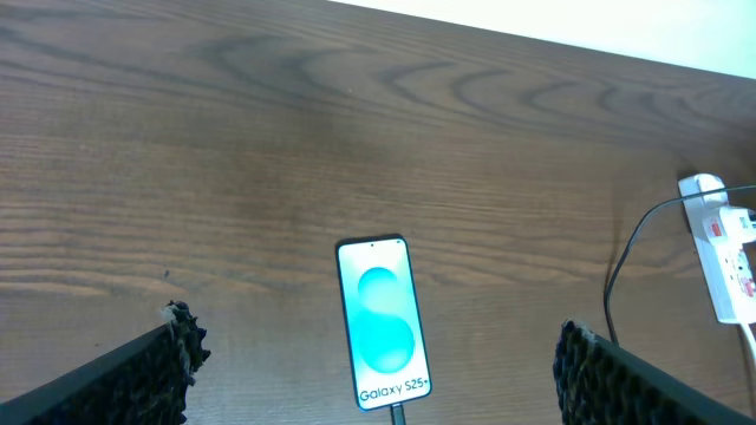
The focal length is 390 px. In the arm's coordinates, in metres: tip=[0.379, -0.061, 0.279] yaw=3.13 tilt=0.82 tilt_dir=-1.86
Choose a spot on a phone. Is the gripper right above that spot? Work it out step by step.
Phone: pixel (379, 295)
Where the gripper would land: (290, 343)
Error right in the image: about 0.082 m
Error up in the image: about 0.046 m
Image right, in the arm's axes = (cos(yaw), sin(yaw)) = (cos(3.13), sin(3.13)) = (-1.000, 0.012)
Image up, in the arm's axes = (-sin(yaw), cos(yaw)) = (-0.012, -1.000)
Move = error right * image right + error up * image up = 0.082 * (-1.000, 0.012) + 0.046 * (-0.012, -1.000) = (-0.083, -0.045) m
New position = tip + move = (0.379, -0.061) + (-0.083, -0.045) = (0.296, -0.106) m
Length of the move = sqrt((-0.083)^2 + (-0.045)^2) = 0.094 m
Lined up (within 0.02 m)? 0.094 >= 0.02, so no
